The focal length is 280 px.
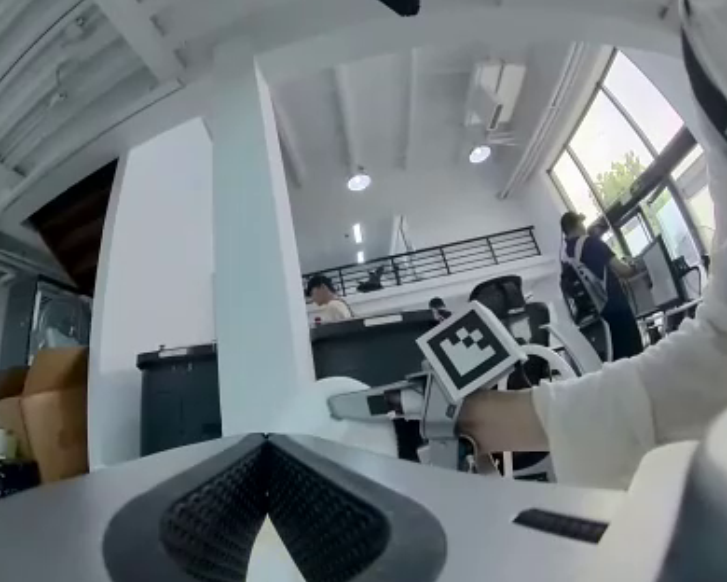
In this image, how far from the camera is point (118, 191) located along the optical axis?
1175mm

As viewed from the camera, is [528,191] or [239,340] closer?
[239,340]

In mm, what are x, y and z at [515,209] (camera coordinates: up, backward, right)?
(2083, -7372, 4090)

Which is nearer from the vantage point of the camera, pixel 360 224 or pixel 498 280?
pixel 498 280

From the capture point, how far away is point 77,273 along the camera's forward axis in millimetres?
1752

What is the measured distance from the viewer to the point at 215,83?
1029 mm

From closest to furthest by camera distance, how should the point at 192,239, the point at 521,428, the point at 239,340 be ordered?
1. the point at 521,428
2. the point at 239,340
3. the point at 192,239

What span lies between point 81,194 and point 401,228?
22.180 feet

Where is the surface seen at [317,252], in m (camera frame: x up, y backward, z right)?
(1.030, -7.426, -1.189)

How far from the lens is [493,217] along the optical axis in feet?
24.115

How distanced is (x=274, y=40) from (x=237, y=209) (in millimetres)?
1147

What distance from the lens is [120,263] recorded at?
1.103m

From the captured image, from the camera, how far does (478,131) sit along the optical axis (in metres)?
6.414

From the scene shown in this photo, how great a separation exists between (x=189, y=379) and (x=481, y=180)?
8.415 metres

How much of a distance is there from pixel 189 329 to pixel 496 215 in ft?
25.314

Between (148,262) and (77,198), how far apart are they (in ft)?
3.991

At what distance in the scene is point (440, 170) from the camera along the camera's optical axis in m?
7.642

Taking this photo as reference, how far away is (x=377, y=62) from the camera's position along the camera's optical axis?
4.762 metres

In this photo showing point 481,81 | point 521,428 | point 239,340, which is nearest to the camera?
point 521,428

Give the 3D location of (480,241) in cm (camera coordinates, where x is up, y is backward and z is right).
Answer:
(122.3, -725.6, 297.6)

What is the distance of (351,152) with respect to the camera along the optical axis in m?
6.926

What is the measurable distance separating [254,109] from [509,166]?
26.381ft

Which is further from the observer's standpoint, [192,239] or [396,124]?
[396,124]
